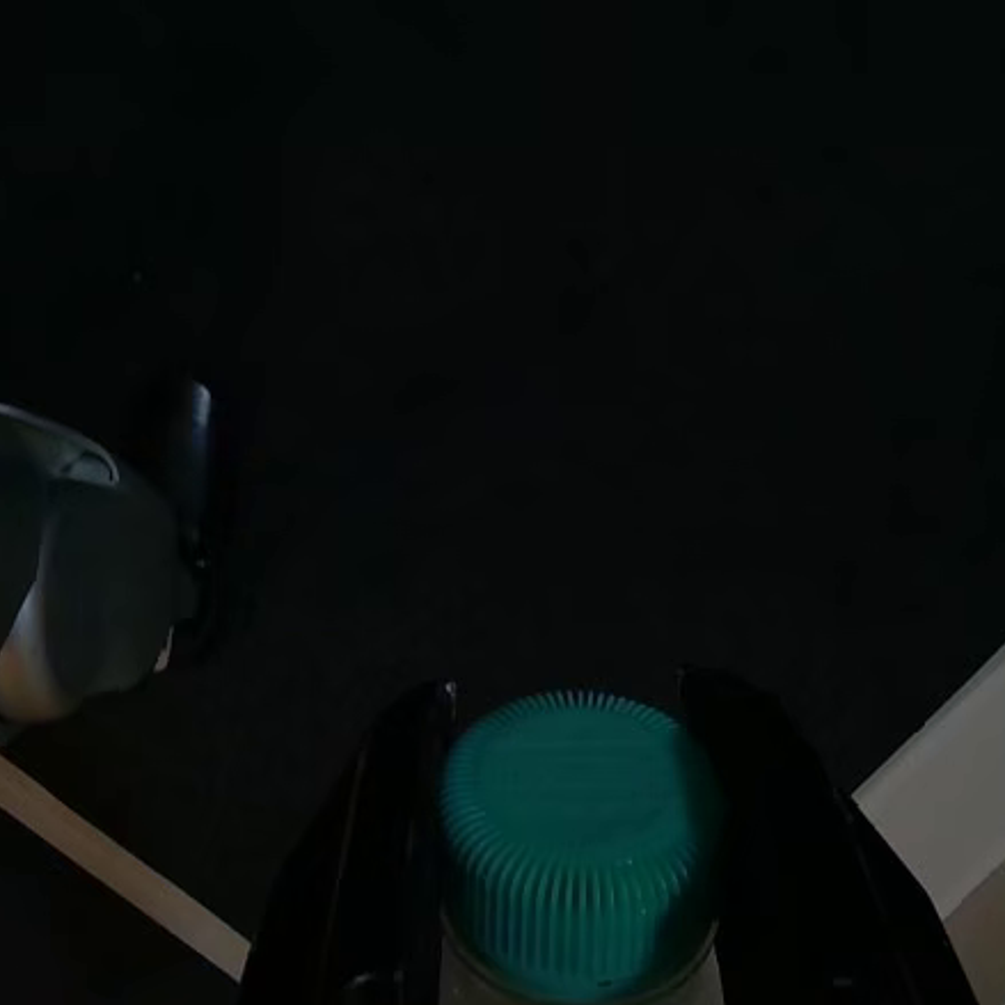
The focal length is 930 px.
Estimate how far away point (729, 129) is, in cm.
62.2
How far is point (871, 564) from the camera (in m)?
0.689
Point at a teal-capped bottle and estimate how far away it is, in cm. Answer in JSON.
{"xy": [580, 800], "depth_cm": 8.5}
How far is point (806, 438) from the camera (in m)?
0.666
